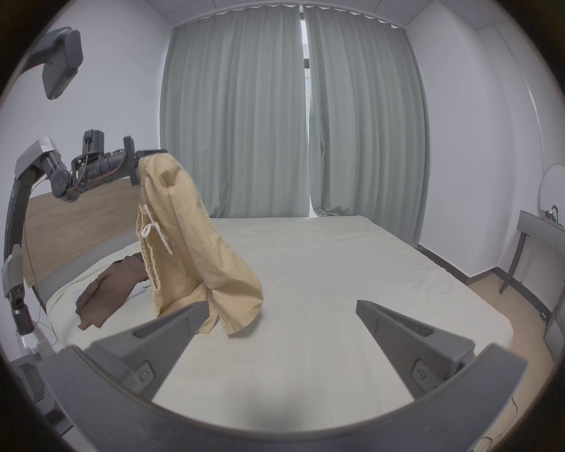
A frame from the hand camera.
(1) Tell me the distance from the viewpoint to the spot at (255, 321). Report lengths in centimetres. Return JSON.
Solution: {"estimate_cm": 38}
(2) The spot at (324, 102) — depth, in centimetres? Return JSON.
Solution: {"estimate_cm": 112}
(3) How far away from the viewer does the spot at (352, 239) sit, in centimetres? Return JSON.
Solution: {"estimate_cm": 90}
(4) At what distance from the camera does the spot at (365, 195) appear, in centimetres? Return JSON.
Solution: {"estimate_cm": 140}
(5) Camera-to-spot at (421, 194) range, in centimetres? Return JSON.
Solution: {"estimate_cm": 130}
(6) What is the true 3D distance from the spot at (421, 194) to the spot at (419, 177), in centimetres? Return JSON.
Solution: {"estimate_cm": 20}
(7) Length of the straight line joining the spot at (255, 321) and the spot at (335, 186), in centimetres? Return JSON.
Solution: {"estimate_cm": 130}
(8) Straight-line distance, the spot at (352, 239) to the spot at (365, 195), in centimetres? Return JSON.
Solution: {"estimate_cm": 75}
